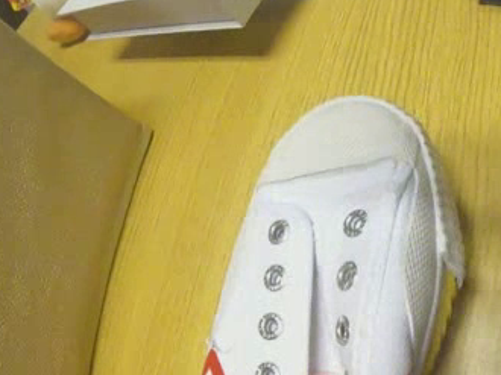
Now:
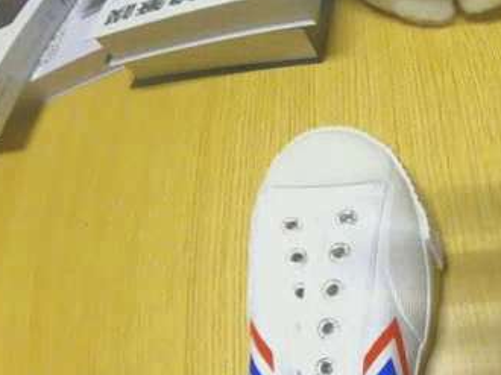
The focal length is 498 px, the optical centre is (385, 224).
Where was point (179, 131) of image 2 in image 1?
out of view
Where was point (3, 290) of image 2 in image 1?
[205, 278]
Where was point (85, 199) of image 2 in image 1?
hidden
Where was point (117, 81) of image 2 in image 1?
out of view
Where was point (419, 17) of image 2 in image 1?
out of view
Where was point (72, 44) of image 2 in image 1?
out of view
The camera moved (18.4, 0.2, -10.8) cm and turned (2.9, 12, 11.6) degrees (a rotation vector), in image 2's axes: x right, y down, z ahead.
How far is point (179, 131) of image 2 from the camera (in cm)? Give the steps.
Same point in image 1: out of view, so can't triangulate
Depth ≈ 33.0 cm
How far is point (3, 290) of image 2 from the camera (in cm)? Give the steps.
Same point in image 1: (205, 278)
Lens distortion: too large to triangulate
Depth ≈ 31.3 cm
